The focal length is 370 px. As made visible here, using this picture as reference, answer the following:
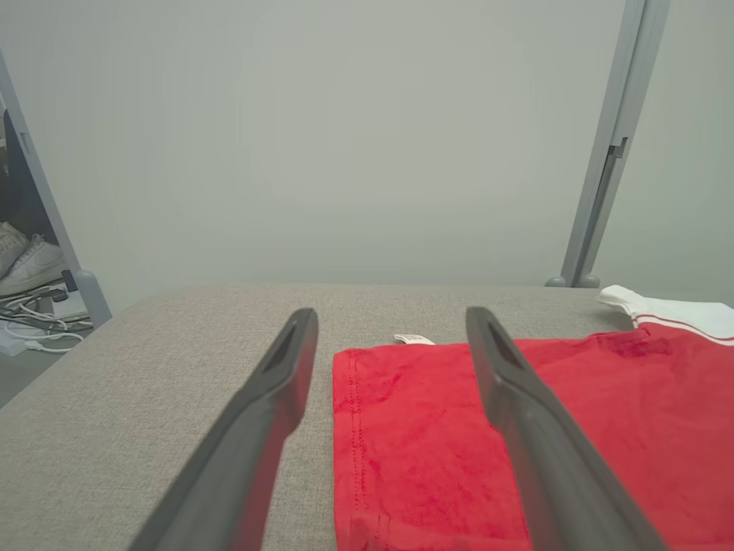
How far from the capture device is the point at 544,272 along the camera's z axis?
2.368 ft

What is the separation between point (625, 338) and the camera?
0.292 metres

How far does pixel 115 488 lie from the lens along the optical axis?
220mm

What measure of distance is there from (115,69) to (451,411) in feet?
2.371

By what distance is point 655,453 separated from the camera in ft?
0.677

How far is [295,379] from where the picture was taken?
0.267 ft

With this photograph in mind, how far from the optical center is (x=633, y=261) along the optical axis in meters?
0.701

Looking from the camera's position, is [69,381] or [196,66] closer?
[69,381]

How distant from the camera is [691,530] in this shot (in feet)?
0.548

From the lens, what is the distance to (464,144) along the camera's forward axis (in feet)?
2.061

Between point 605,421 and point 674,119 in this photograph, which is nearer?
point 605,421

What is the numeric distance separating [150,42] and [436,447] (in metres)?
0.705

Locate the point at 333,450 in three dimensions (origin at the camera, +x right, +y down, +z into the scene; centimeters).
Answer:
(-2.1, 10.9, 23.0)

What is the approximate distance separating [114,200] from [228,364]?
58.2 cm

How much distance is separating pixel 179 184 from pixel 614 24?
756 mm

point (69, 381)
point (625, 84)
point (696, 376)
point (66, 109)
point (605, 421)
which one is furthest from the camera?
point (66, 109)

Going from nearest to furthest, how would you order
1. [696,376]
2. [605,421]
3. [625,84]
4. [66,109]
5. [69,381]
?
[605,421] < [696,376] < [69,381] < [625,84] < [66,109]

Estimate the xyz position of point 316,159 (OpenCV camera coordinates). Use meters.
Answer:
(-0.084, -0.199, 0.663)

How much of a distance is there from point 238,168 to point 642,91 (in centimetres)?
68.8

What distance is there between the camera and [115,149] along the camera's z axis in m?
0.682

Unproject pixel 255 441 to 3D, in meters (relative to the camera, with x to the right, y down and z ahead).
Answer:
(-0.020, 0.030, 0.067)

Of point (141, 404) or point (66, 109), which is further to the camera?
point (66, 109)
